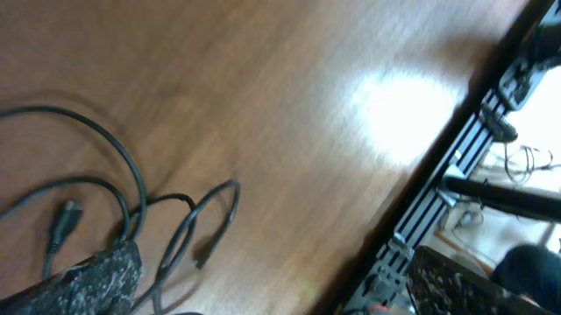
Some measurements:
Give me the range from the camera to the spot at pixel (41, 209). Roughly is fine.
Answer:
About 26 cm.
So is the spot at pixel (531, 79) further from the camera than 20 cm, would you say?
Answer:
Yes.
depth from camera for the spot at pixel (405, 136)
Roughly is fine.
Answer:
About 39 cm.
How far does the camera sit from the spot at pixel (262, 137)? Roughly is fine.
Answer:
About 33 cm.
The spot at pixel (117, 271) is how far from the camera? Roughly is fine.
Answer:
About 8 cm.
